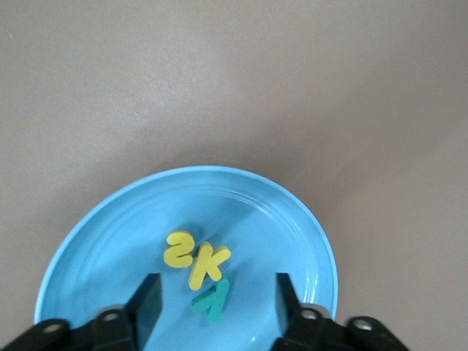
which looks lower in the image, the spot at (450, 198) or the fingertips The fingertips.
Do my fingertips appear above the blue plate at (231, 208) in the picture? No.
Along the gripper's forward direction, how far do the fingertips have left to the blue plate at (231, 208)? 4.2 centimeters forward.
